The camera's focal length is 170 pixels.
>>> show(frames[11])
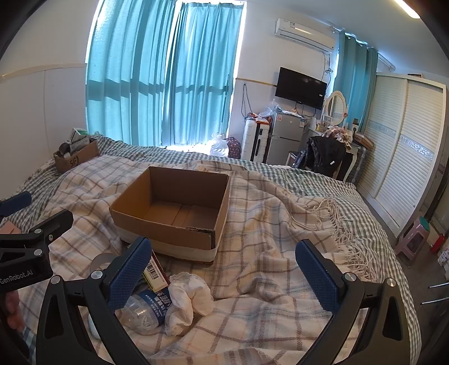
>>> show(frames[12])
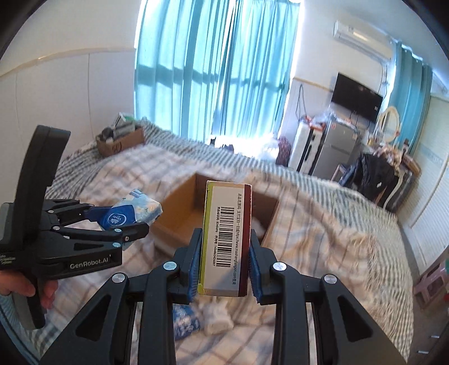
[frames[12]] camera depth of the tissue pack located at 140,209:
0.2 m
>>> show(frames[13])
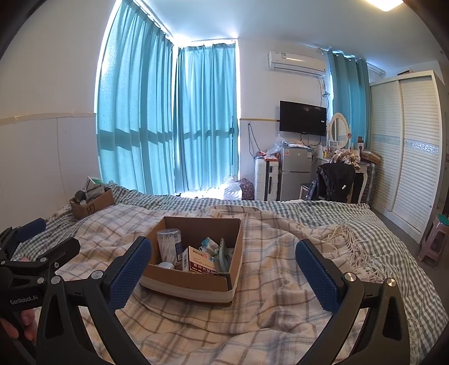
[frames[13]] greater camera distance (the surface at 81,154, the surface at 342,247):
the surface at 81,154
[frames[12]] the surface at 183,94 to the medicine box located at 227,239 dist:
1.7 m
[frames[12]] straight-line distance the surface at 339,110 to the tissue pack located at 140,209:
2.4 m
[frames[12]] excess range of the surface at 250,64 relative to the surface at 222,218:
1.8 m
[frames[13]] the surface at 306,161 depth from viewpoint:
2.0 m
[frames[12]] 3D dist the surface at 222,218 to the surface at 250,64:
2.5 m
